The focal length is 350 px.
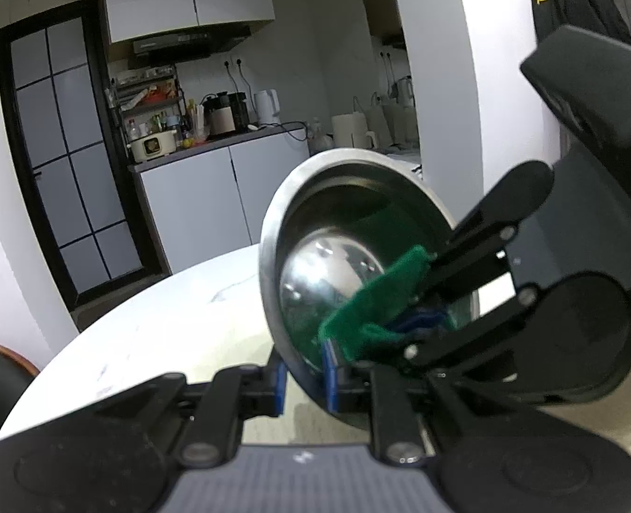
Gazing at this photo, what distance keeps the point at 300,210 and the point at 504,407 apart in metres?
0.130

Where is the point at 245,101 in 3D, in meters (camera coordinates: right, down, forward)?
(-0.447, -1.007, 2.062)

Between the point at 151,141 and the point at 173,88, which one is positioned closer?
the point at 151,141

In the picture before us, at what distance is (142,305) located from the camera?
1.081 ft

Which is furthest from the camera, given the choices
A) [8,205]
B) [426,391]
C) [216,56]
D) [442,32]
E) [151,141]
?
[216,56]

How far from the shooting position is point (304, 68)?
87.91 inches

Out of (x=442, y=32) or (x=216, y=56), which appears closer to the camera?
(x=442, y=32)

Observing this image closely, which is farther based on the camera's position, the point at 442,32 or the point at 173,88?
the point at 173,88

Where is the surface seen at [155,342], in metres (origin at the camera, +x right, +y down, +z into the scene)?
(-0.136, 0.072, 0.266)

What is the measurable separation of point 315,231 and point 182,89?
2.059 metres

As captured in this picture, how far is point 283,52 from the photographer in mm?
2115

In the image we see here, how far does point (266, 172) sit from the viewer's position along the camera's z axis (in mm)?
1818

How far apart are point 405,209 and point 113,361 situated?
0.253m

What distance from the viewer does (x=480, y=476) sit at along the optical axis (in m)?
0.048

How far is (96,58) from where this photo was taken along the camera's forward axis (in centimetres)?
149.3

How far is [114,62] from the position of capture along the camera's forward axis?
5.052 feet

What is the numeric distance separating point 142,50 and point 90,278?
140.5 centimetres

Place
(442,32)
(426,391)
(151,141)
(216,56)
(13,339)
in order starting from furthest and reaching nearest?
(216,56), (151,141), (442,32), (13,339), (426,391)

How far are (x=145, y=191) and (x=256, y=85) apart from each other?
109.5cm

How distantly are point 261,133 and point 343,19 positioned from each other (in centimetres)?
109.2

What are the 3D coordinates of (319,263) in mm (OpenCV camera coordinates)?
(2, 4, 190)

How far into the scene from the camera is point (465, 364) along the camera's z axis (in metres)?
0.116

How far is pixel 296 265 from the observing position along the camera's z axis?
182 millimetres
